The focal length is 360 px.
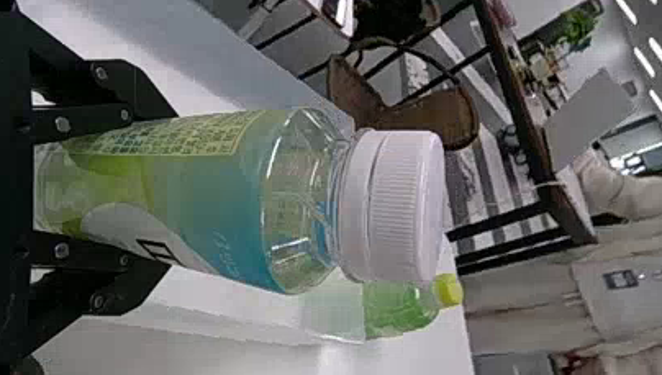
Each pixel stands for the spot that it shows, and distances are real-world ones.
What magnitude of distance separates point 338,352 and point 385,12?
1446 millimetres

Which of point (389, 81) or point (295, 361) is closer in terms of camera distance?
point (295, 361)

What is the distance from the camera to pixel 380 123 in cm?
153.9

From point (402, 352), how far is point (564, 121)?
1.052m

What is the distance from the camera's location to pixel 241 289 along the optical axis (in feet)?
1.122

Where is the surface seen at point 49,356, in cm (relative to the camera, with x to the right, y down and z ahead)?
(-18.2, 11.0, 22.8)

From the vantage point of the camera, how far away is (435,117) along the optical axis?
4.956ft

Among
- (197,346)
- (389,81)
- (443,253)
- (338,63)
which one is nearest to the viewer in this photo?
(197,346)

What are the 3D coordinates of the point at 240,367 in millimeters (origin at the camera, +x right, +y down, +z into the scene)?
(-81, 160, 313)

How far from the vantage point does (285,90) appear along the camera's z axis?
1.337 ft

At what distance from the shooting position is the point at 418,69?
3.454 meters

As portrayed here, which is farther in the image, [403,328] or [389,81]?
[389,81]

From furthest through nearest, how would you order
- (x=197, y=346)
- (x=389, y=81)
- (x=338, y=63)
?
(x=389, y=81) > (x=338, y=63) > (x=197, y=346)

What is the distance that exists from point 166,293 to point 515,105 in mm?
1273

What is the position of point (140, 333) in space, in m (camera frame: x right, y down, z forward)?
(-0.146, 0.112, 0.269)

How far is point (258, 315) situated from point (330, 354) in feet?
0.337

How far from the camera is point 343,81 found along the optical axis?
1.439 meters

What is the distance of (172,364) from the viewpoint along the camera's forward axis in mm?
277

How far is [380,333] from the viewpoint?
0.358 m

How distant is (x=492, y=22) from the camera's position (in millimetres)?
1476

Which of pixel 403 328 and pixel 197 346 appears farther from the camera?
pixel 403 328

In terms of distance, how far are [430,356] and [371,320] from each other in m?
0.222

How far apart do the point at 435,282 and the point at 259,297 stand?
0.171 m
